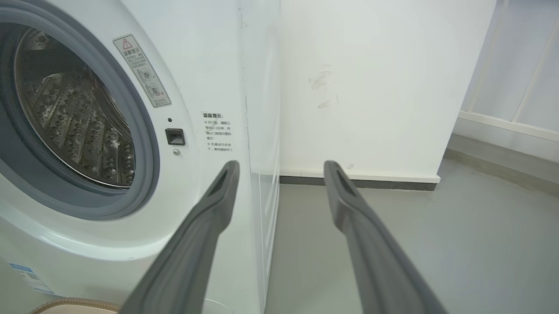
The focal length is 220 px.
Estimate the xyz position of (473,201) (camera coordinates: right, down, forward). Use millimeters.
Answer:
(830, 203, 885)

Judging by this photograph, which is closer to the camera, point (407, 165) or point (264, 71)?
point (264, 71)

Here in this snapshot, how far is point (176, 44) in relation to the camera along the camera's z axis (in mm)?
210

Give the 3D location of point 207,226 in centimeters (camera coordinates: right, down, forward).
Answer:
(-2.5, 2.6, 7.7)

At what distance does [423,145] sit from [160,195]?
0.951 m

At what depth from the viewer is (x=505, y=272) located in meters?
0.598

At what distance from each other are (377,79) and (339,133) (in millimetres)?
242

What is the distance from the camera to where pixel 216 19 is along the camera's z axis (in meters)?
0.197

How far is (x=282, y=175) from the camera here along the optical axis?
1.003 metres

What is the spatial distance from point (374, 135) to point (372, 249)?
2.908 ft

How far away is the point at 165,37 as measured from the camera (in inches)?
8.19

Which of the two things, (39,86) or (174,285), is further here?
(39,86)

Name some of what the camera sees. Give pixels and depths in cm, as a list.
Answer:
- white wall [371,87]: 79.6 cm

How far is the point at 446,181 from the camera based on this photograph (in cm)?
101.6

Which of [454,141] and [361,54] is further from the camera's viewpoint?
[454,141]

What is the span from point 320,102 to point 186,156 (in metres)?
0.653

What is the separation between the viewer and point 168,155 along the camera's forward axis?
0.297 m

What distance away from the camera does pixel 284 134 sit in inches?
35.97
